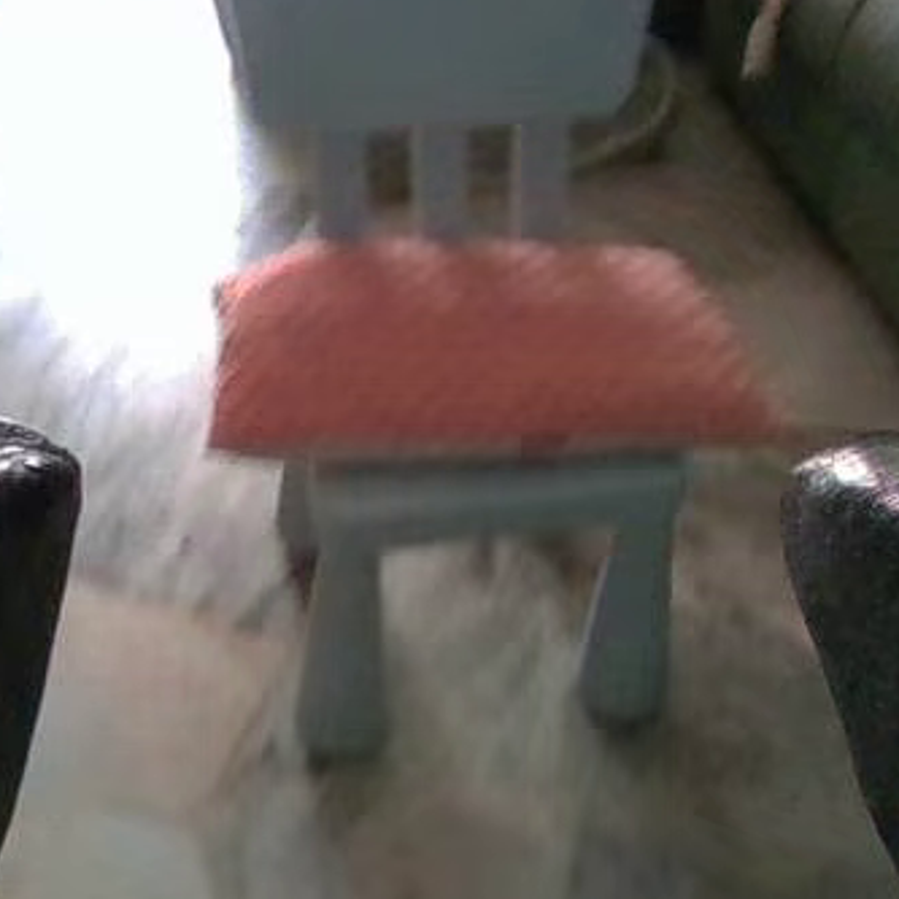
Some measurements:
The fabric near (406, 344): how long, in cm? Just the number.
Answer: 39.2
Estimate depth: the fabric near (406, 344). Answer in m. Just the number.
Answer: 0.831
